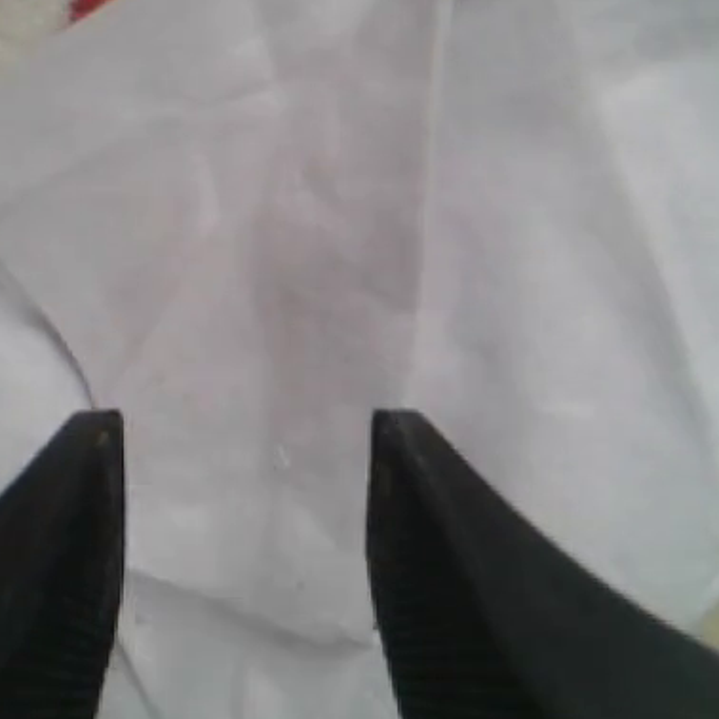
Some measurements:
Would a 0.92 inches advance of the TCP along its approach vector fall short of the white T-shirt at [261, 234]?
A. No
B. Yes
B
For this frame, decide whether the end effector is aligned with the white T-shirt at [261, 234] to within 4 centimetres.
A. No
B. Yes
B
